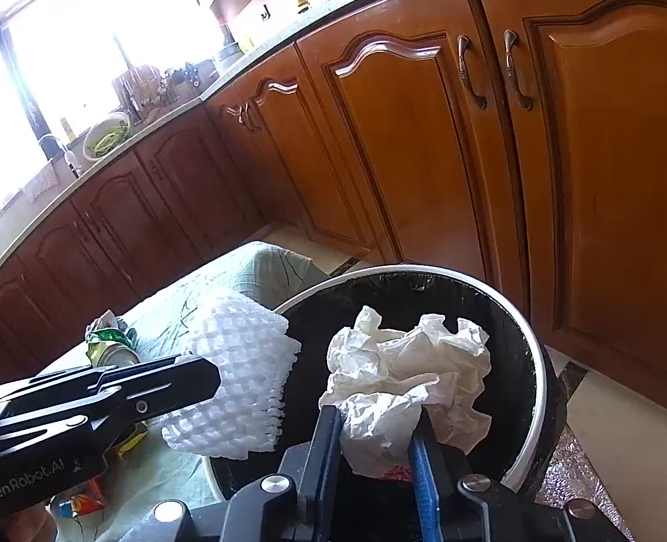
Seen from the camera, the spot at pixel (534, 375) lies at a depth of 14.7 cm.
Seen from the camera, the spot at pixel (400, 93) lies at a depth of 55.4 cm.
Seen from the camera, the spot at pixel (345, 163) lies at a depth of 83.7 cm.
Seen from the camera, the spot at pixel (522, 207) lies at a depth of 49.7 cm.
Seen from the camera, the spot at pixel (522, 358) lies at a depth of 17.0 cm.
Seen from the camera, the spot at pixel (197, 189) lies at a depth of 149.2 cm.
